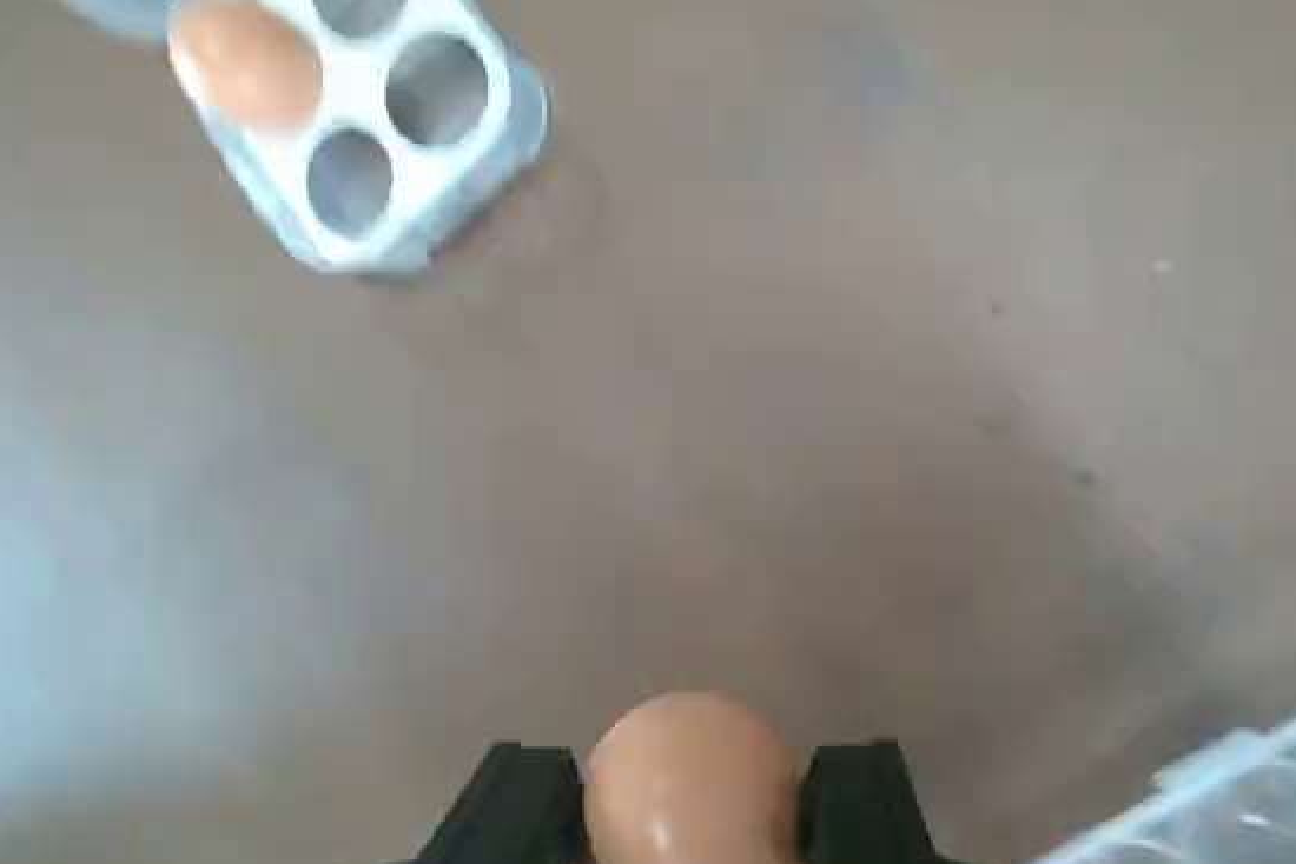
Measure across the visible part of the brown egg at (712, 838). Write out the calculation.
Physical size ~ 2.8 cm
Edge pixels: (590, 838), (792, 838)
Apparent size = 792 - 590 = 202 px
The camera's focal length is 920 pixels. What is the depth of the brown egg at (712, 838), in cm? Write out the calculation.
Distance = focal length * physical size / apparent size = 920 * 2.8 / 202 = 12.8 cm
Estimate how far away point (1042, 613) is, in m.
0.30
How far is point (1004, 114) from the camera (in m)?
0.28
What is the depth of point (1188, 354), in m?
0.28
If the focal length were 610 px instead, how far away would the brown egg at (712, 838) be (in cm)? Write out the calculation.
Distance = focal length * physical size / apparent size = 610 * 2.8 / 202 = 8.5 cm
